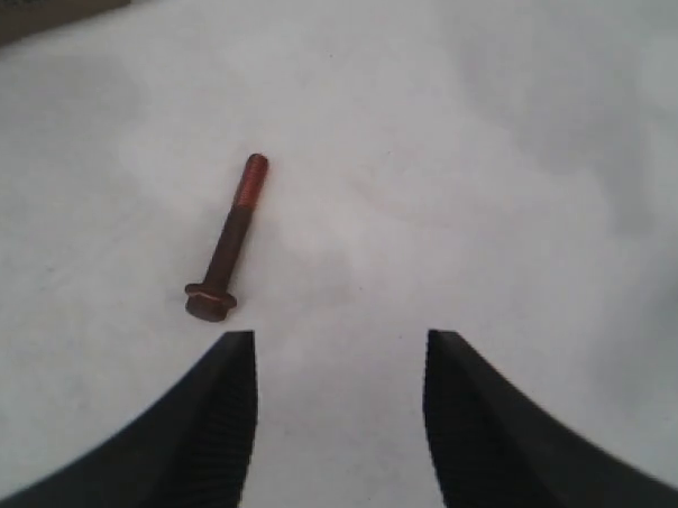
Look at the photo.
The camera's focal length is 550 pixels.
Q: How far into the scene is the brown bolt near (228, 240), counting from the camera? Answer in centimetres. Digits only.
A: 21.2
Q: How far away does the surface at (491, 252) sit from the point where this was shot? Answer in centimetres. Digits only.
A: 25.4
Q: If you measured straight from the surface at (617, 443) to the surface at (83, 270) with a ruler, what would you get? Answer in centimetres. Digits only.
A: 23.3
